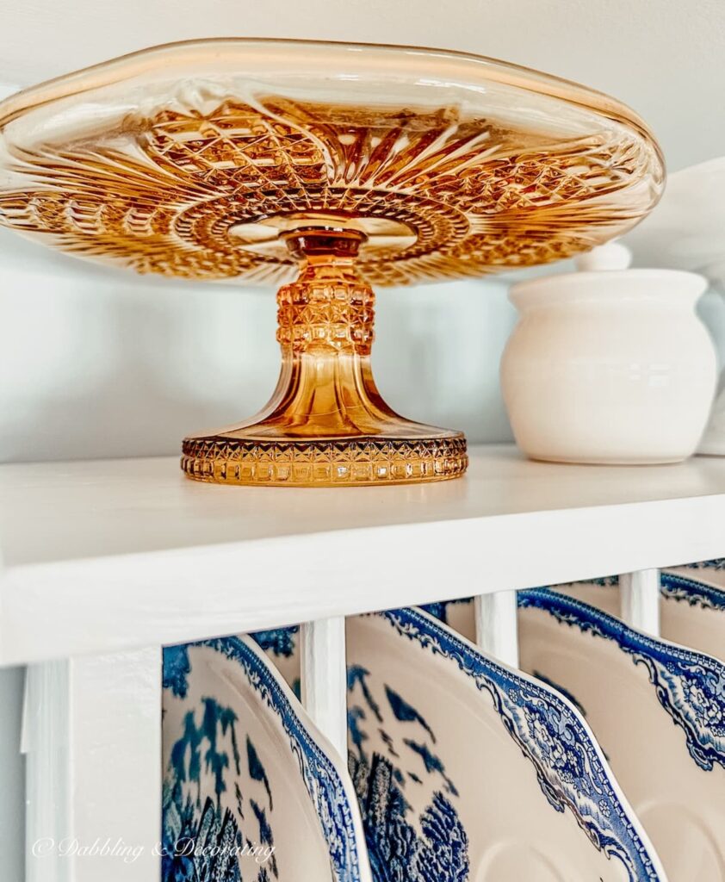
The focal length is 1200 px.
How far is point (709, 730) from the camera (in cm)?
47.0
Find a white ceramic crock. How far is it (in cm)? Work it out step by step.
Position in the image: (609, 365)
Opposite edges: (505, 394), (709, 337)
Size in pixels = √((709 − 505)² + (394 − 337)²) = 212 px
Real size ≈ 10.5 cm
Depth = focal length × real size / size in pixels = 1200 × 10.5 / 212 = 59.4 cm
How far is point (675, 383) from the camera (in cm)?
58.7
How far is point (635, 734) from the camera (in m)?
0.499
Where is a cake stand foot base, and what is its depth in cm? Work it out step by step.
Position in the image: (324, 461)
Opposite edges: (181, 461), (467, 457)
Size in pixels = √((467 − 181)² + (461 − 457)²) = 286 px
Real size ≈ 11.6 cm
Depth = focal length × real size / size in pixels = 1200 × 11.6 / 286 = 48.7 cm
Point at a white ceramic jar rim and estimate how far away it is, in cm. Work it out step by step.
Position in the image: (611, 287)
Opposite edges: (509, 292), (707, 283)
Size in pixels = √((707 − 509)² + (292 − 283)²) = 198 px
Real size ≈ 9.9 cm
Depth = focal length × real size / size in pixels = 1200 × 9.9 / 198 = 60.0 cm
